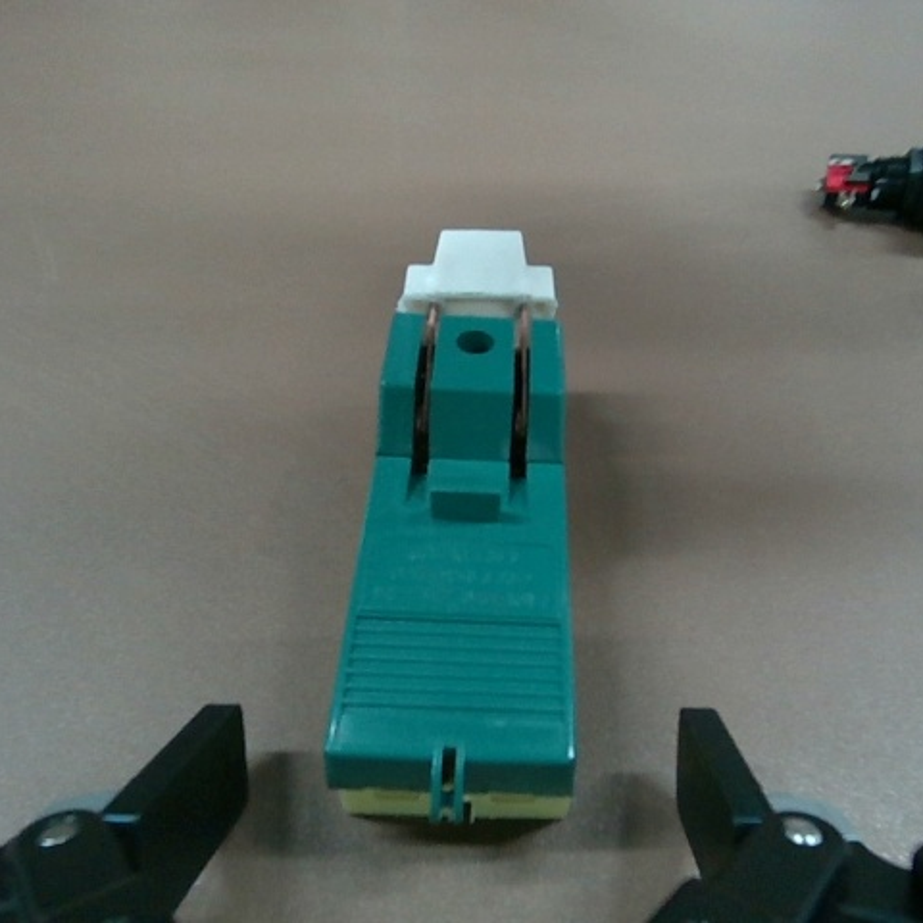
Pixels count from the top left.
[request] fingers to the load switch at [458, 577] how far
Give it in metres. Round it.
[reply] 0.04 m
